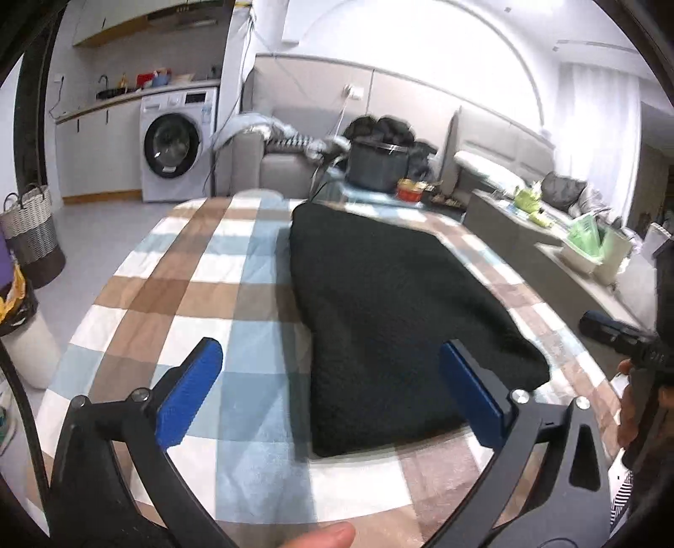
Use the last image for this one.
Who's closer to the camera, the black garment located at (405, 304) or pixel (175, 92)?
black garment located at (405, 304)
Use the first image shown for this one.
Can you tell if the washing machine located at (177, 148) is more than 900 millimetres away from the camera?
yes
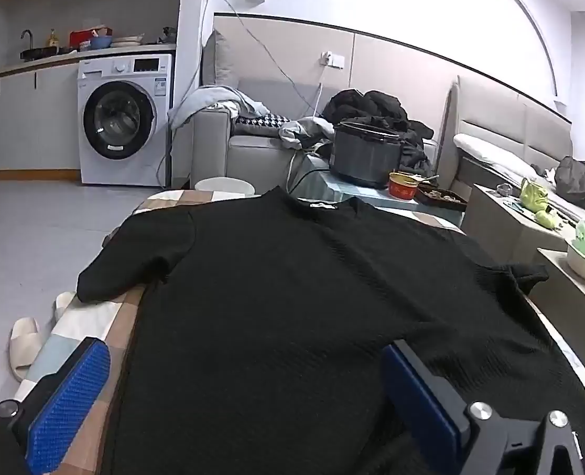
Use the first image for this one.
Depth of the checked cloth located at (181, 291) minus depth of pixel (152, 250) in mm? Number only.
-55
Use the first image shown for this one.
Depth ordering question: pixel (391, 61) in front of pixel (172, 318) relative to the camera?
no
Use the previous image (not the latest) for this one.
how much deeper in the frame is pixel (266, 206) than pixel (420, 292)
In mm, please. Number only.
253
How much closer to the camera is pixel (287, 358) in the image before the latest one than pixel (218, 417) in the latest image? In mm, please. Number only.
51
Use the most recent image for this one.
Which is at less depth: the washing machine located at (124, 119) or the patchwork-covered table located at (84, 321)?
patchwork-covered table
